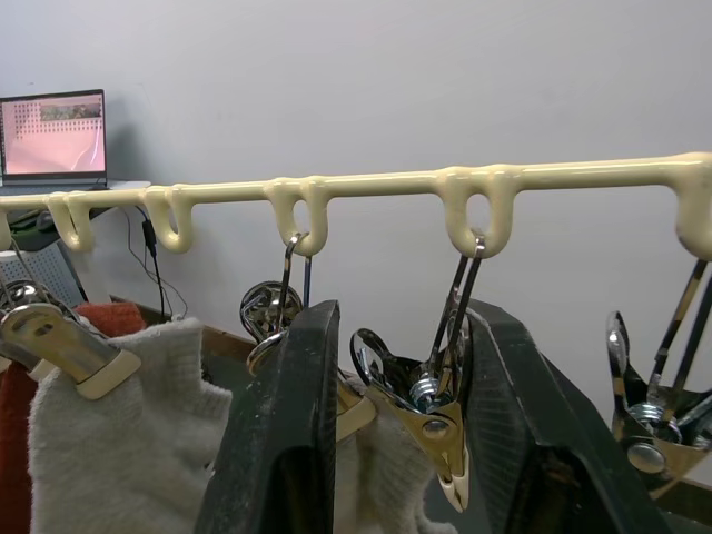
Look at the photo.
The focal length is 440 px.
Operator: Tell me the distance from the viewpoint to the surface at (63, 116). (in millimeters)
Robot: approximately 1033 millimeters
Operator: what depth is the surface at (423, 396) at
(in millimeters)
Robot: approximately 97 millimeters
Operator: Next: the surface at (8, 329) or the surface at (531, 343), which is closer to the camera?
Robot: the surface at (531, 343)
Operator: Depth to the surface at (33, 423), please. (in millimeters)
Robot: approximately 112 millimeters
Operator: The surface at (86, 425) is how far from the camera, in millimeters?
Robot: approximately 120 millimeters
Operator: i need the depth for the surface at (48, 404)
(in millimeters)
Robot: approximately 117 millimeters
